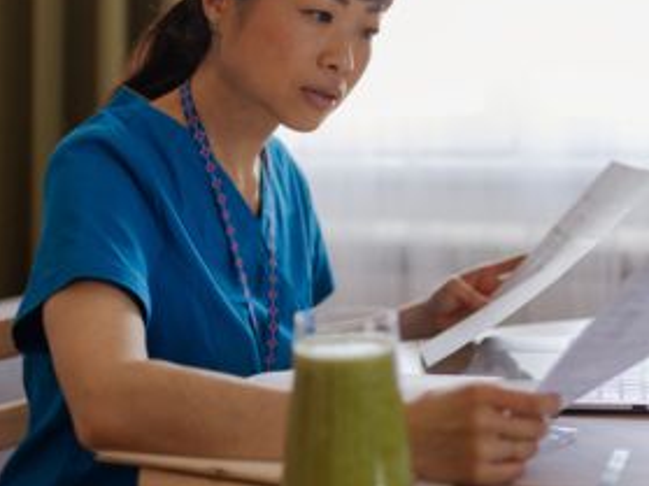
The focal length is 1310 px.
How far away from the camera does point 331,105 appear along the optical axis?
1.30 m

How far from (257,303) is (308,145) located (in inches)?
68.6

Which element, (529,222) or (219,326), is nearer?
(219,326)

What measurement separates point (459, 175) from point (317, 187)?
1.10 ft

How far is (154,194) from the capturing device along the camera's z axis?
3.89ft

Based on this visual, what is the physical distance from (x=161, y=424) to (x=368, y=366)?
27 cm

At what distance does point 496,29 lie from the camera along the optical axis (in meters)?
2.82

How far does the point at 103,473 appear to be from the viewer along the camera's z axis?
114 centimetres

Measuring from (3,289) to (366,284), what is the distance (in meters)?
0.90

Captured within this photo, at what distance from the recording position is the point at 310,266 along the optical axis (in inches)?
60.0

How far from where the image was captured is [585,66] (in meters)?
2.76

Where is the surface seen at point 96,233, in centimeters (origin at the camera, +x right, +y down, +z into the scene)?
(-18, -1, 107)

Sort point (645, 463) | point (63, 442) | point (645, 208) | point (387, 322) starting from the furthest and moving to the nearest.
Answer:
point (645, 208) → point (63, 442) → point (645, 463) → point (387, 322)

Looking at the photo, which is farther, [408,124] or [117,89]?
[408,124]

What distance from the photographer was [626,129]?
2752 mm

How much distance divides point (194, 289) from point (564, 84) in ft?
5.71

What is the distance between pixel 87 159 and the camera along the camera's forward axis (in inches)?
45.0

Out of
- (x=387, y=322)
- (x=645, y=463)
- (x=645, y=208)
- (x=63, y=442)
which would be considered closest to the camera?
(x=387, y=322)

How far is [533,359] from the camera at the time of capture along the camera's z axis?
1.34 metres

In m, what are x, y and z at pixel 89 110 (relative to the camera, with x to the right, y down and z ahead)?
(-0.55, -0.31, 3.13)

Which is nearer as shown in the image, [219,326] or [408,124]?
[219,326]

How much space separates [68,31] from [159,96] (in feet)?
6.01

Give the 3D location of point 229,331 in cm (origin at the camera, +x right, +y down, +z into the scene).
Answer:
(-9, 8, 122)
